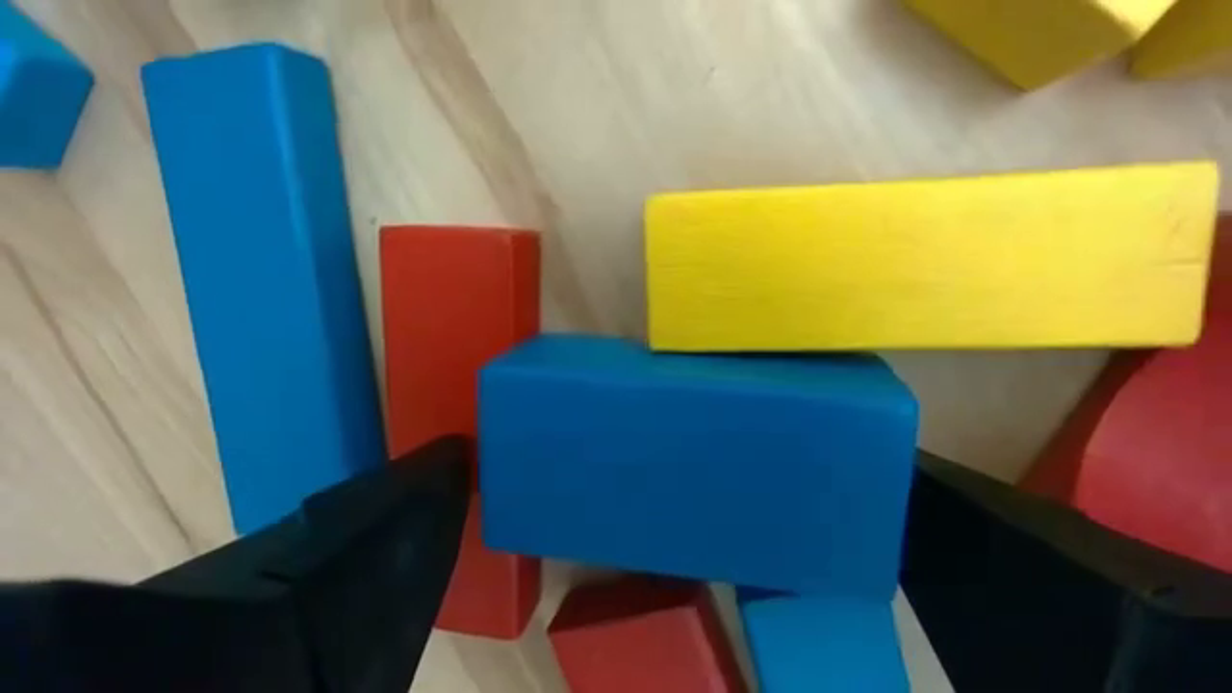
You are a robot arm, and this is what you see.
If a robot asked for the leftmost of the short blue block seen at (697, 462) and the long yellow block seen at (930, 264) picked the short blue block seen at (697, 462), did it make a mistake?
no
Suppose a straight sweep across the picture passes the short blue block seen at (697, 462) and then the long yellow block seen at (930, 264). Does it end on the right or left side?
right
